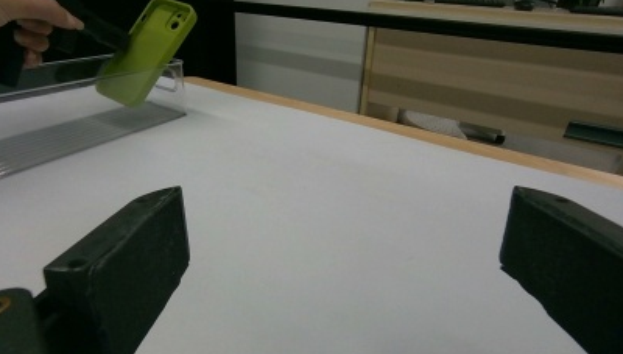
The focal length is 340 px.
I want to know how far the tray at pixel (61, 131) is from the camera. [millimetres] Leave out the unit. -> 351
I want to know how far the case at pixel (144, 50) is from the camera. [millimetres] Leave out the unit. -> 444
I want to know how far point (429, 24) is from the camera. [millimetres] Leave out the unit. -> 1013
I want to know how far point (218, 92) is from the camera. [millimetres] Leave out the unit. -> 579
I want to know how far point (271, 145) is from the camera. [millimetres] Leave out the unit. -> 400
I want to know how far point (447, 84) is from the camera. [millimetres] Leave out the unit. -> 1357
